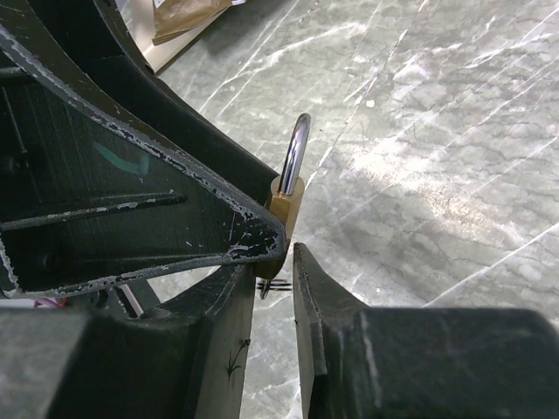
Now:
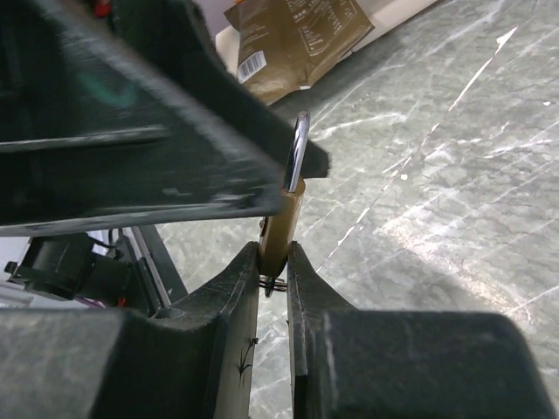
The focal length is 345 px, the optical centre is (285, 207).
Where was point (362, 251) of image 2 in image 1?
[329, 200]
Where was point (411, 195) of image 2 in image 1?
[381, 126]
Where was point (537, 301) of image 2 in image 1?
[541, 240]
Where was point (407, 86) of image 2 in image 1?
out of view
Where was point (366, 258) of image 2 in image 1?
[334, 208]
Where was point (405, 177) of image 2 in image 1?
[372, 104]
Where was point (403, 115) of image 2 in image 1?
[362, 25]
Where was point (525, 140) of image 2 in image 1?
[517, 39]
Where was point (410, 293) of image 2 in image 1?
[389, 245]
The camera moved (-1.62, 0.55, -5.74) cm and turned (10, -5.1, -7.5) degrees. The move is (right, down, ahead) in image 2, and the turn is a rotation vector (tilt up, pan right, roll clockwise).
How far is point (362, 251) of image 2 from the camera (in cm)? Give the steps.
Match in image 1: (329, 200)
Lens distortion: small
Without the rotation = (329, 200) rotated by (-10, 5.1, 7.5) degrees = (358, 269)
Shift in y = 269 - 251 = 18 px
Pixels from centre = 269 - 207 = 62 px
Depth = (focal length * move down - pixels from centre * move ahead) / shift = (345 * 0.55 - 62 * (-5.74)) / 18 = (189.75 - (-355.88)) / 18 = 545.63 / 18 = 30.3 cm
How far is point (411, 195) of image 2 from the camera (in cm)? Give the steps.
Match in image 1: (381, 126)
Lens distortion: small
Without the rotation = (381, 126) rotated by (-10, 5.1, 7.5) degrees = (418, 201)
Shift in x = 418 - 411 = 7 px, too small to triangulate
Depth ~ 30.5 cm
